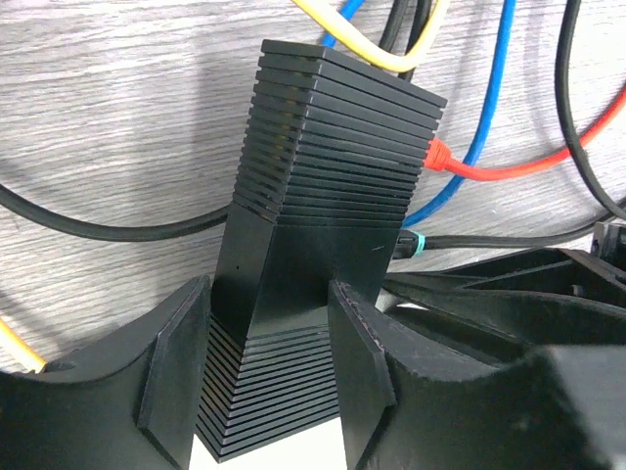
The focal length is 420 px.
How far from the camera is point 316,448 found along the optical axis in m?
0.25

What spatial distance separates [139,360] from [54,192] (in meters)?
0.12

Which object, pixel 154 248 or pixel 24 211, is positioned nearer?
pixel 24 211

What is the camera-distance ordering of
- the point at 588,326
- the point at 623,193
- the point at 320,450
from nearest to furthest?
the point at 588,326, the point at 320,450, the point at 623,193

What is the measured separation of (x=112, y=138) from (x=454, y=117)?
182mm

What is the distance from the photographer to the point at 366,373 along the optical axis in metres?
0.09

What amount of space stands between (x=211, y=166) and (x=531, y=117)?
206mm

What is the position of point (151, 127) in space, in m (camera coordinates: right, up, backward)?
(-0.067, 0.044, -0.169)

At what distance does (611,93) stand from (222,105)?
27.7cm

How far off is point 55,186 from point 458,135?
0.686 feet

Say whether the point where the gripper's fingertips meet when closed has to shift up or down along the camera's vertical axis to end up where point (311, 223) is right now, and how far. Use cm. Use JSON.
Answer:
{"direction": "up", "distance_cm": 2.2}

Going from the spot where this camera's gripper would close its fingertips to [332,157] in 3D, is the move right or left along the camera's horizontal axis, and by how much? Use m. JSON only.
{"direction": "right", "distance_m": 0.022}

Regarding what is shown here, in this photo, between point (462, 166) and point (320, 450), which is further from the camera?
point (320, 450)

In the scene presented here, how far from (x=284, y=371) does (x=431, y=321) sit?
79 mm

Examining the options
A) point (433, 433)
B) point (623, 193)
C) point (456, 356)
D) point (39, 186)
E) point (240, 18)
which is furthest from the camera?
point (623, 193)

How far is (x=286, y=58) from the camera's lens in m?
0.13

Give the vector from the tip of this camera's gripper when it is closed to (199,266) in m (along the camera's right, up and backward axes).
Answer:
(-0.036, 0.004, -0.043)

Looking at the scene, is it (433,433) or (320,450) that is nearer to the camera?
(433,433)

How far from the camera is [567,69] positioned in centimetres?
26.4

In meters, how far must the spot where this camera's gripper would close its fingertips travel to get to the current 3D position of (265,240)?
0.02

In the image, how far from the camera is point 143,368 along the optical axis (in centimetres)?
7.4

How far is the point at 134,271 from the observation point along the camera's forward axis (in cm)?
17.8

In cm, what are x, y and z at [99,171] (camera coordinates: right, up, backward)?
(-8.6, 2.6, -16.3)

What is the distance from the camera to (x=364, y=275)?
164 millimetres

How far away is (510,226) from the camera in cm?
28.7

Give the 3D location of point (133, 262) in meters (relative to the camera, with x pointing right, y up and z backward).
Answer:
(-0.078, -0.012, -0.177)

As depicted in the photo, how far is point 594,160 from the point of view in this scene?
314 millimetres
